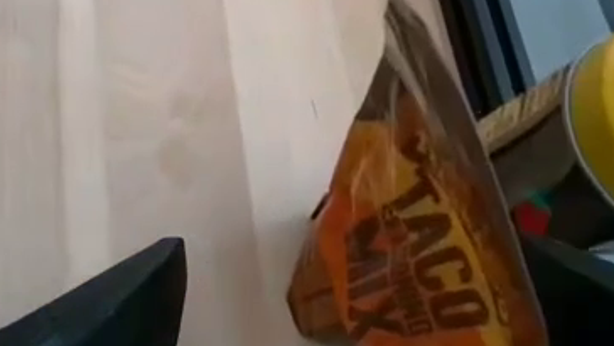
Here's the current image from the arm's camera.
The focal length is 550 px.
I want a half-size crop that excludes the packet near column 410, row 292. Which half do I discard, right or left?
Right

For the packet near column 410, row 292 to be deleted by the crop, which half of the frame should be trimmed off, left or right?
Right

